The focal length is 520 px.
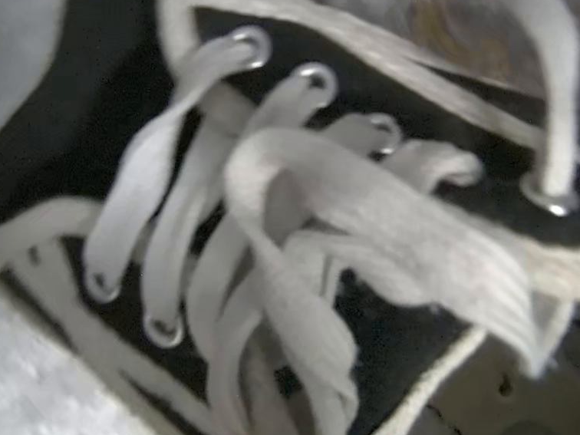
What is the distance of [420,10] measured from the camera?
0.139 m

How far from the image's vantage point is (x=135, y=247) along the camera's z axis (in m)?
0.112

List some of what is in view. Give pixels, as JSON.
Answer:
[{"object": "laces", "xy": [303, 196]}, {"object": "shoe", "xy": [97, 45]}]

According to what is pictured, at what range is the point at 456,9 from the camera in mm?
139

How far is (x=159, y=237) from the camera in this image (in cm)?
10.8
